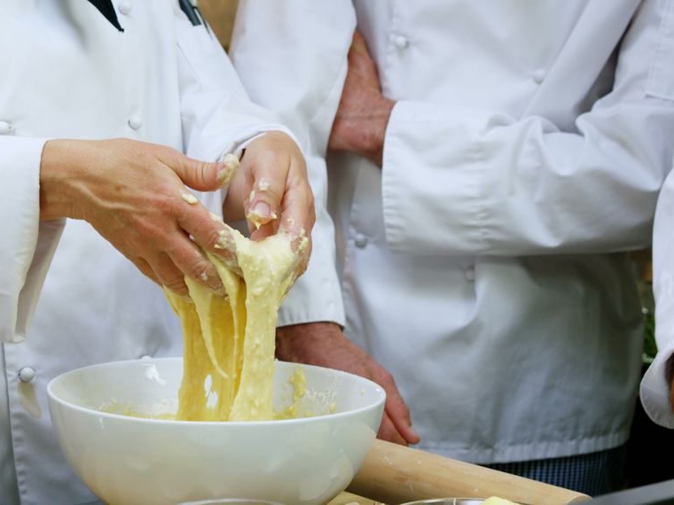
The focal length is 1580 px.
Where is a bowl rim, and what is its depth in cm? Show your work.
Location: (215, 423)
Edges: (46, 392), (385, 403)
Apparent size = √((385 - 46)² + (403 - 392)²) = 339 px
True size ≈ 28.7 cm
Depth = focal length × true size / apparent size = 1580 × 28.7 / 339 = 133.8 cm
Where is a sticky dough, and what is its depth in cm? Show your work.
Location: (234, 334)
Edges: (209, 420), (262, 240)
Apparent size = √((262 - 209)² + (420 - 240)²) = 188 px
True size ≈ 16.4 cm
Depth = focal length × true size / apparent size = 1580 × 16.4 / 188 = 137.8 cm
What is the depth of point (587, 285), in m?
1.903
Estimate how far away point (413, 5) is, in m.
1.890
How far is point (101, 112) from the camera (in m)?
1.585
